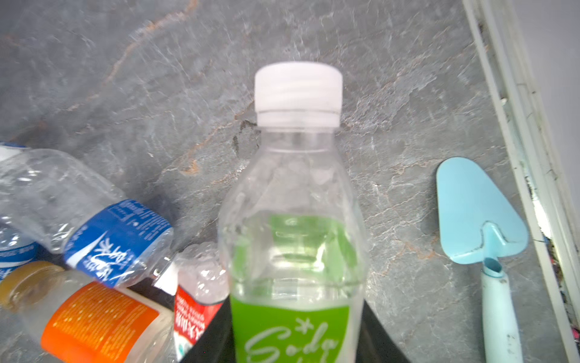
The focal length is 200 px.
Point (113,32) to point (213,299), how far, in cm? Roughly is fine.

About 28 centimeters

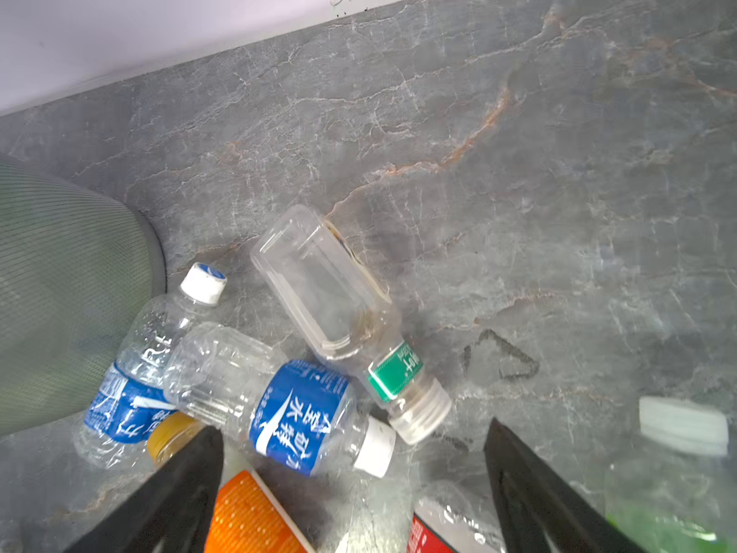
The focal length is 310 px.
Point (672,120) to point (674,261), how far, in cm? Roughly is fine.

About 9 centimeters

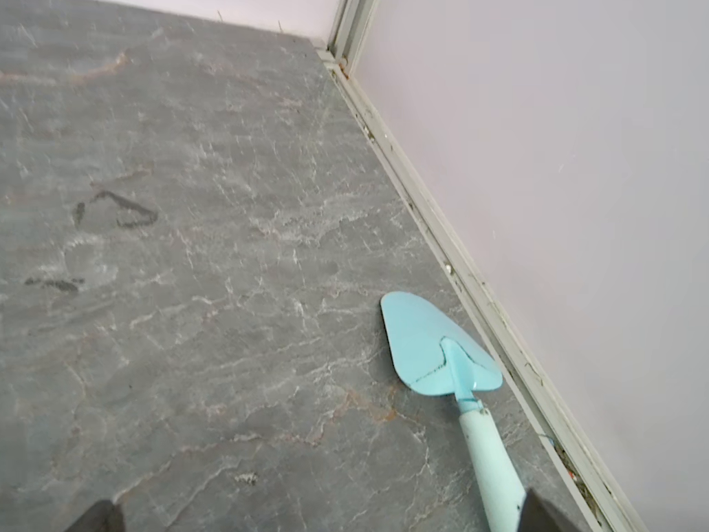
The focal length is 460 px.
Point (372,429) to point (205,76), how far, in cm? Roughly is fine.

About 34 centimeters

